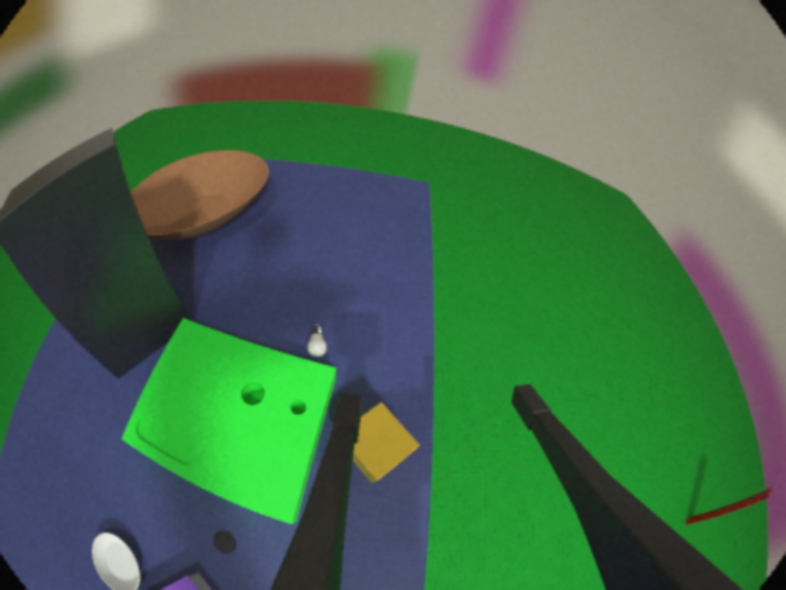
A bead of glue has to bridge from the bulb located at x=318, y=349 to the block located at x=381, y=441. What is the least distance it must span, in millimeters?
81

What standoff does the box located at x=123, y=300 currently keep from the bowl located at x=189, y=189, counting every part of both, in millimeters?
31

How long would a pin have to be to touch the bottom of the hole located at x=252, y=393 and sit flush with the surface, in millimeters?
26

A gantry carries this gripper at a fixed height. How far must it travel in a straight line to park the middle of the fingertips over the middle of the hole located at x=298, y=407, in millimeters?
86

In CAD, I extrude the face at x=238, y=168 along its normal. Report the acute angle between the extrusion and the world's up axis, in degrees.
44

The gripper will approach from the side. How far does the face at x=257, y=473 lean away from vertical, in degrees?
90

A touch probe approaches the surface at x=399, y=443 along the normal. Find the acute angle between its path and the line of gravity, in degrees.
0

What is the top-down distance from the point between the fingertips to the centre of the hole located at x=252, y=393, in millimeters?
129

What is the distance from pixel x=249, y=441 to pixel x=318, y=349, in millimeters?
116

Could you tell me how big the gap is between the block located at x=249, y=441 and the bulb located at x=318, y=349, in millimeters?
16

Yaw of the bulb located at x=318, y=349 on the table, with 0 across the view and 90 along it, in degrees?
82

